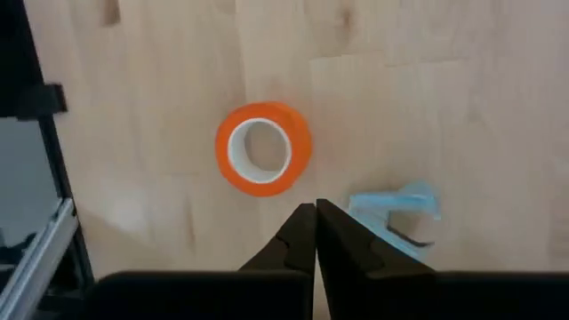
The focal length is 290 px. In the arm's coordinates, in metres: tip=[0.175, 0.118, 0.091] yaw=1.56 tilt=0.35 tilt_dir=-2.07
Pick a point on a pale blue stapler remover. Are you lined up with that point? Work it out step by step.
Pale blue stapler remover: pixel (388, 203)
Where the gripper would land: (343, 162)
Offset right in the picture ≈ 0.031 m
Offset up in the picture ≈ -0.025 m
Picture right, in the arm's axes = (cos(yaw), sin(yaw)) = (cos(1.56), sin(1.56)) = (0.011, 1.000)
Picture up, in the arm's axes = (-sin(yaw), cos(yaw)) = (-1.000, 0.011)
Move = offset right × picture right + offset up × picture up = 0.031 × (0.011, 1.000) + (-0.025) × (-1.000, 0.011) = (0.025, 0.031) m
Target = tip + move = (0.175, 0.118) + (0.025, 0.031) = (0.200, 0.149) m
Distance to move = √(0.025² + 0.031²) = 0.040 m
Lined up (within 0.02 m)? 0.040 ≥ 0.02, so no
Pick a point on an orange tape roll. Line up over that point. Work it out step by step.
Orange tape roll: pixel (263, 148)
Where the gripper would land: (343, 162)
Offset right in the picture ≈ -0.057 m
Offset up in the picture ≈ 0.007 m
Picture right, in the arm's axes = (cos(yaw), sin(yaw)) = (cos(1.56), sin(1.56)) = (0.011, 1.000)
Picture up, in the arm's axes = (-sin(yaw), cos(yaw)) = (-1.000, 0.011)
Move = offset right × picture right + offset up × picture up = -0.057 × (0.011, 1.000) + 0.007 × (-1.000, 0.011) = (-0.008, -0.057) m
Target = tip + move = (0.175, 0.118) + (-0.008, -0.057) = (0.167, 0.061) m
Distance to move = √((-0.008)² + (-0.057)²) = 0.058 m
Lined up to begin with (within 0.02 m)? 0.058 ≥ 0.02, so no
